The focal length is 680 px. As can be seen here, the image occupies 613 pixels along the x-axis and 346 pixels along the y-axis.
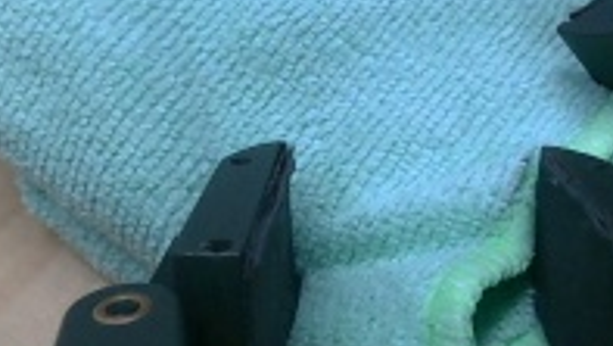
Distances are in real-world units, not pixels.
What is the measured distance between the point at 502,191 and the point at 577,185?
0.051 feet

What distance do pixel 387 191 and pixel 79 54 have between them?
0.159 feet

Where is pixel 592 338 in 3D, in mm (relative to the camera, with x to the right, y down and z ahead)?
(33, 19, 74)

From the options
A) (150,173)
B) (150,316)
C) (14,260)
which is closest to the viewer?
(150,316)

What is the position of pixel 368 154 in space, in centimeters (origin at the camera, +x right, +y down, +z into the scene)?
(1.0, -0.3, 10.1)

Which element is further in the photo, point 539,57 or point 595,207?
point 539,57

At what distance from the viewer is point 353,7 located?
0.363ft

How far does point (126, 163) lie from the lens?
98 mm

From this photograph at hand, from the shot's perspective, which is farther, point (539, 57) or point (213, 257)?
point (539, 57)

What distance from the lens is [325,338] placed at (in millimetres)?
89

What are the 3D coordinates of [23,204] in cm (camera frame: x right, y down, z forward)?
(-4.9, 0.6, 12.3)

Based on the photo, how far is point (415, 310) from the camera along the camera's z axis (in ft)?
0.282

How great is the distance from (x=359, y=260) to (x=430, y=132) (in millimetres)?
23

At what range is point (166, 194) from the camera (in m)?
0.097

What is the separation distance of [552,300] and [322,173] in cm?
3.7

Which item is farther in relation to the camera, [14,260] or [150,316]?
[14,260]

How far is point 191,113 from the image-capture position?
0.101 m

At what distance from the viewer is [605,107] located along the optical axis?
107mm

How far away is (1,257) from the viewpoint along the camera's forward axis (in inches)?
4.64

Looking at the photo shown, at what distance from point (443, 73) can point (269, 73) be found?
0.028 m

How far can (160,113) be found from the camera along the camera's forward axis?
100mm

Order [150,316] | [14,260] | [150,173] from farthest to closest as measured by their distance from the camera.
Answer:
[14,260] > [150,173] > [150,316]
